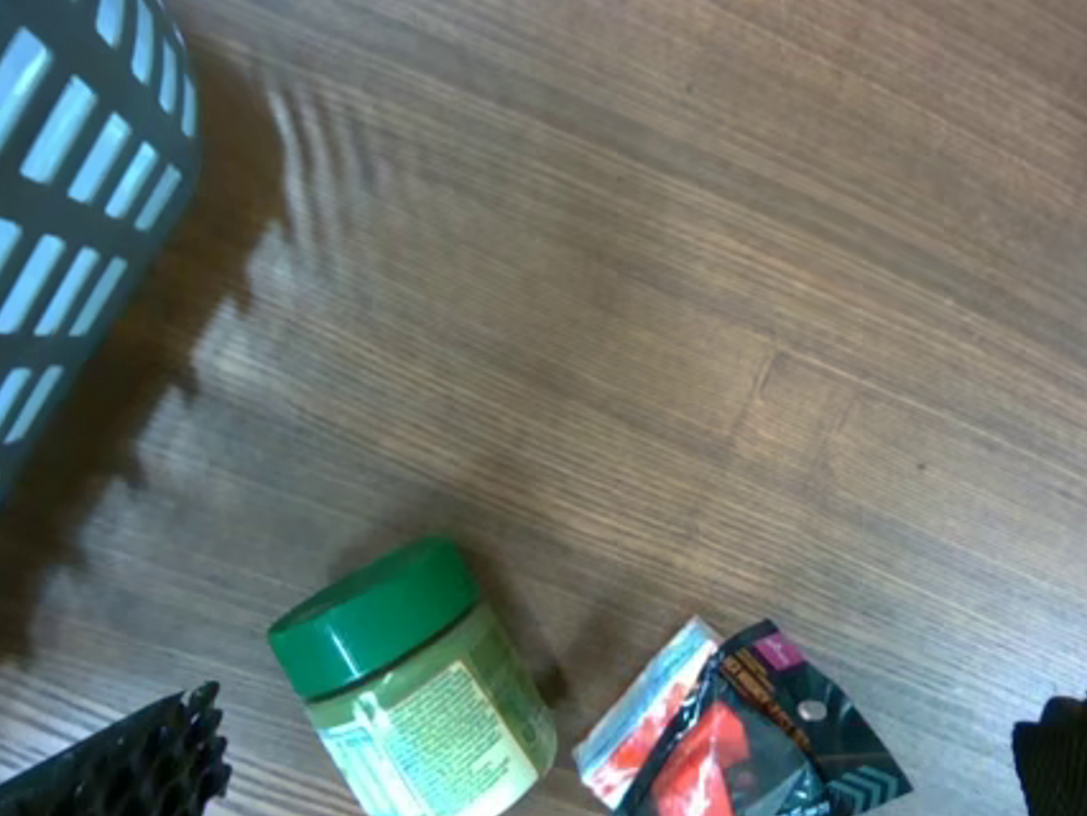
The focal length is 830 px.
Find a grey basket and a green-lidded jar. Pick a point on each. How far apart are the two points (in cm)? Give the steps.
Grey basket: pixel (1, 105), depth ≈ 15.1 cm
Green-lidded jar: pixel (394, 651), depth ≈ 24.4 cm
Gap in the image plane ≈ 13.1 cm
Depth gap = 24.4 - 15.1 = 9.3 cm
Straight-line distance = √(gap in the image plane² + depth gap²) = √(13.1² + 9.3²) = 16.1 cm
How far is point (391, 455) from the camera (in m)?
0.30
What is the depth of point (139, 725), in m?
0.09
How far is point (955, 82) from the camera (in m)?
0.33
